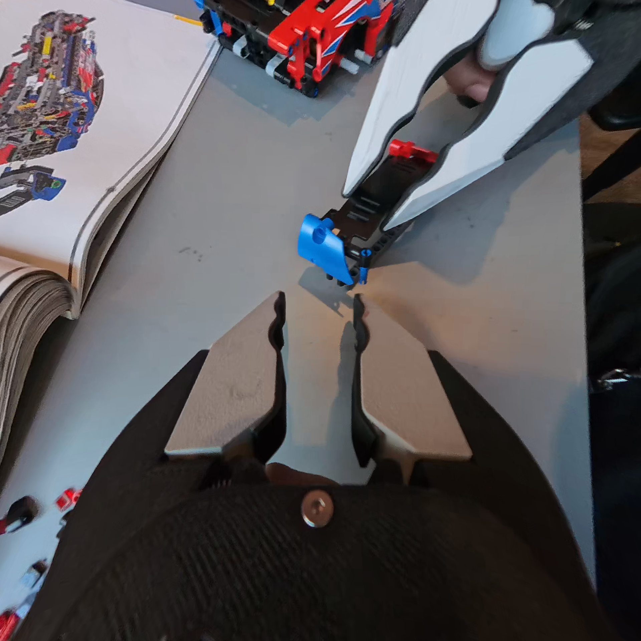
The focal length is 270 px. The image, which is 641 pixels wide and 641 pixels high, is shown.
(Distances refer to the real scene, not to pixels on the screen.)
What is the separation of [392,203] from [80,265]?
196 millimetres

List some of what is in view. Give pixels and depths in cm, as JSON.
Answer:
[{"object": "long dark beam", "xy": [388, 239], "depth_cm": 17.6}, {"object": "black panel", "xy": [376, 199], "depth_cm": 15.4}, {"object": "open instruction booklet", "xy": [86, 139], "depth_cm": 19.9}, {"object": "grey table", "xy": [225, 208], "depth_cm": 19.9}]

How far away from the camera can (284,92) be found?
0.222 metres

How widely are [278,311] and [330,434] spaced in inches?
3.64

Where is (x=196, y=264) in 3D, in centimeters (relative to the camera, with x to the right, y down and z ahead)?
(-8.7, -3.9, 18.9)

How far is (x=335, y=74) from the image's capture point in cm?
22.7

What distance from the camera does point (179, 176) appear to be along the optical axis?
20.4 cm

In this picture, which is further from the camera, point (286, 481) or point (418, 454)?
point (286, 481)

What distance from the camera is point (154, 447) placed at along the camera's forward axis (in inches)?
2.50

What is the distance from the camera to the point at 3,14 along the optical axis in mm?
230

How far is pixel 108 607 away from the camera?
1.54 inches

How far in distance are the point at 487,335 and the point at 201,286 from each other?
198mm

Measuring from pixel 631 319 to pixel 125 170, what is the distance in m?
0.363

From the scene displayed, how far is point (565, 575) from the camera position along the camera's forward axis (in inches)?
1.78

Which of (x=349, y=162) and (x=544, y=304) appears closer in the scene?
(x=544, y=304)

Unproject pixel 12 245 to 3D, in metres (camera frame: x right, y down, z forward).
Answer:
(-0.193, -0.047, 0.169)

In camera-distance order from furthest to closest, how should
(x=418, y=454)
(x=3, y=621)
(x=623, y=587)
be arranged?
(x=623, y=587)
(x=3, y=621)
(x=418, y=454)

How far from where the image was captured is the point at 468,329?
183 millimetres
